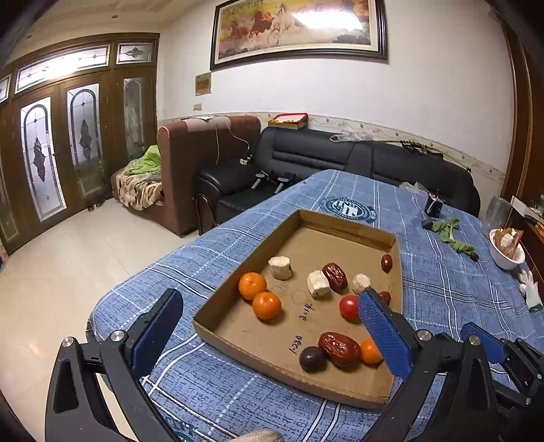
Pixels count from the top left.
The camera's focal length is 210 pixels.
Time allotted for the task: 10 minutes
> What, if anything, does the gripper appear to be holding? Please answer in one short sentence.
The gripper does not appear to be holding anything.
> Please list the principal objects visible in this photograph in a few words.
Shallow tray, round fruit-like items, blue tablecloth, sofas, white bowl, glass-panelled doors
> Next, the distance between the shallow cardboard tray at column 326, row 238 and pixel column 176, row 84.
3211 millimetres
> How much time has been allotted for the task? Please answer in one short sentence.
The time allotted for the task is 10 minutes.
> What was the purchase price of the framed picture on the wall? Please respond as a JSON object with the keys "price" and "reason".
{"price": null, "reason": "The purchase price cannot be determined from the photograph."}
